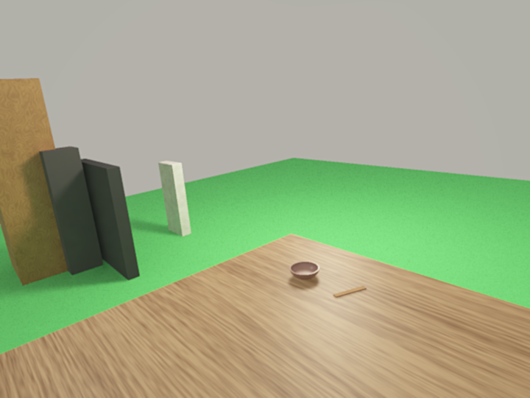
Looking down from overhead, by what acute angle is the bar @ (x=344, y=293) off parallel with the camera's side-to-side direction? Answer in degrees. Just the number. 21
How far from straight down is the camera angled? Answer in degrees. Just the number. 75
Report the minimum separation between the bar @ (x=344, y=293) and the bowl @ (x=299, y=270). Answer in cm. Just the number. 8.8
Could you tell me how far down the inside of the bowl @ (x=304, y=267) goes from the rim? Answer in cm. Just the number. 1.8
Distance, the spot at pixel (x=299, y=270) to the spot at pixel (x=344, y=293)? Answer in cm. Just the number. 17.0
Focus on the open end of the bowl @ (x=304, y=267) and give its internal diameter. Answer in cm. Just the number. 7.7
